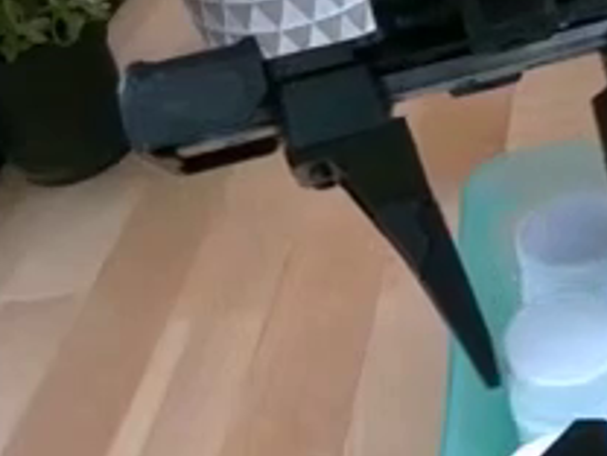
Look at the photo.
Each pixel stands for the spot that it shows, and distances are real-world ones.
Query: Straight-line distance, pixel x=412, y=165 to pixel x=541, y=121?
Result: about 24 centimetres
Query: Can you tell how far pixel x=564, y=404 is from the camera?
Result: about 24 centimetres
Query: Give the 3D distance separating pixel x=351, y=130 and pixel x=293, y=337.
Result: about 18 centimetres
